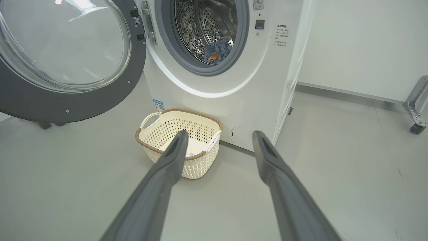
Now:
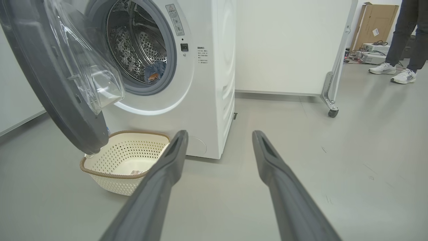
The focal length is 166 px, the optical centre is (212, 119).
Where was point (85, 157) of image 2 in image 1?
[140, 128]
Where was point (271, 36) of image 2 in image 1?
[355, 22]
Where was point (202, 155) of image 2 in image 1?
[250, 148]
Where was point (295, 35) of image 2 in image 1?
[388, 24]
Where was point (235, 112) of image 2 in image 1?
[291, 107]
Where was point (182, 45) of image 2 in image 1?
[257, 21]
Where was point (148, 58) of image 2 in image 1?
[208, 36]
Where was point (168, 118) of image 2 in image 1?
[223, 103]
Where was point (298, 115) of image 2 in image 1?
[369, 123]
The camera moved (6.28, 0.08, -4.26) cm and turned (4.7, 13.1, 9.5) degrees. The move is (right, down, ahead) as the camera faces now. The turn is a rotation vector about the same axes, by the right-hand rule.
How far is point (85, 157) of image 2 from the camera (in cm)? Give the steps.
Match in image 1: (140, 128)
Lens distortion: small
Without the rotation = (140, 128) rotated by (-4.7, -13.1, -9.5) degrees = (92, 161)
Parallax in x = 92 − 85 = 7 px, too small to triangulate
Estimated depth ≈ 54.3 cm
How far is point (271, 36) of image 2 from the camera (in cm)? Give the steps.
Match in image 1: (355, 22)
Lens distortion: too large to triangulate
Estimated depth ≈ 91.0 cm
